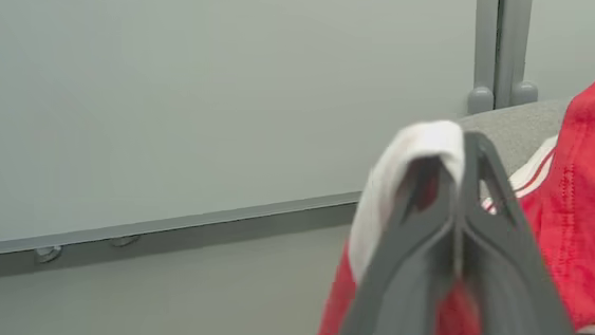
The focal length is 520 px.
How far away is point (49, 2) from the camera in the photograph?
0.656 metres

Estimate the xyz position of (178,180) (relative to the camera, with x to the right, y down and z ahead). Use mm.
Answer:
(-159, 15, 797)

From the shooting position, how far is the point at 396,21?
2.180 ft

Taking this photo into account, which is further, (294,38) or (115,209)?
(115,209)

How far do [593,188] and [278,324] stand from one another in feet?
1.817

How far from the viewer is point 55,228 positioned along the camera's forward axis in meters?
0.838

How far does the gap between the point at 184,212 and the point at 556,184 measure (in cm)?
63.8

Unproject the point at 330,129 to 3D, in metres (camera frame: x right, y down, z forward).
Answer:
(0.047, -0.053, 0.756)

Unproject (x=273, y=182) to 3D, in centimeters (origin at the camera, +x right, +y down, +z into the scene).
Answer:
(-3.2, 2.1, 80.4)

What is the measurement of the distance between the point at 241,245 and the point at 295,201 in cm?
11.7

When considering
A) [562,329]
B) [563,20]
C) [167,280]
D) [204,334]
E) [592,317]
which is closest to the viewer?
[562,329]

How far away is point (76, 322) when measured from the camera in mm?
807

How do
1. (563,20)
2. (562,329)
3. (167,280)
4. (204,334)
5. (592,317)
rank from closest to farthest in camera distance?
(562,329) → (592,317) → (563,20) → (204,334) → (167,280)

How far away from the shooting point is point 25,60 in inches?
27.43

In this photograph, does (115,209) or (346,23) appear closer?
(346,23)

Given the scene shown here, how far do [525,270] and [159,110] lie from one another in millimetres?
704

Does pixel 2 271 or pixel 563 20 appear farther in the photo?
pixel 2 271

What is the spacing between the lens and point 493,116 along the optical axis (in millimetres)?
437

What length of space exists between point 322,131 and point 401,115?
0.114 meters

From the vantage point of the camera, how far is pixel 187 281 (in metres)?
0.832

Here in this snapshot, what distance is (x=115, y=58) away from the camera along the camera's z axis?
69.5 cm

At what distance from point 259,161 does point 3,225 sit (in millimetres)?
350

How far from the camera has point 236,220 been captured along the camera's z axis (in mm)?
925
